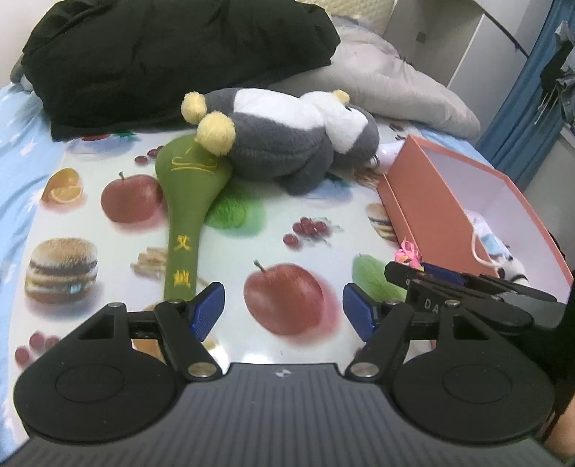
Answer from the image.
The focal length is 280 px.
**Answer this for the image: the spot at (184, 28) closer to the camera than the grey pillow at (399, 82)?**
yes

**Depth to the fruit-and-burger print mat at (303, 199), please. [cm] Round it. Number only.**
39

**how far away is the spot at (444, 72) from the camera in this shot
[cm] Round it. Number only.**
148

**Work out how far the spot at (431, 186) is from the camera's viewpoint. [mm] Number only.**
325

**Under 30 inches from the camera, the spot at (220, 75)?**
yes

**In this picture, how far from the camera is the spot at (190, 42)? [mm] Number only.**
364

